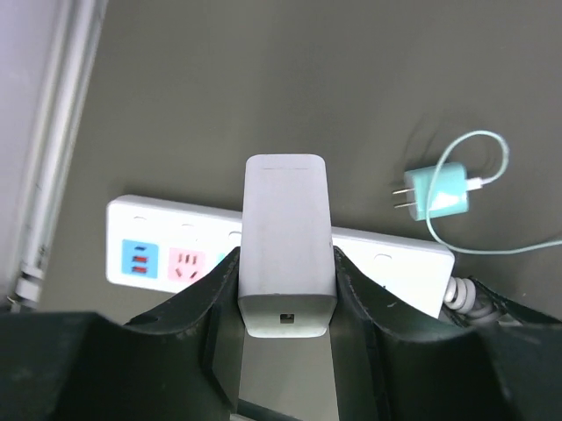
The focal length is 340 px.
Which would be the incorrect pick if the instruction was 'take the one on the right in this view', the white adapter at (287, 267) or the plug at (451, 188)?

The white adapter

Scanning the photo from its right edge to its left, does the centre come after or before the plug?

After

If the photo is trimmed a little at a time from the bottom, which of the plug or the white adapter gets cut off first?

The white adapter

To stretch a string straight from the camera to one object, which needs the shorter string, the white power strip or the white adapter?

The white adapter

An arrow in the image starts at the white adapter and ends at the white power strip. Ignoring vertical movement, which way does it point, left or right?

Left

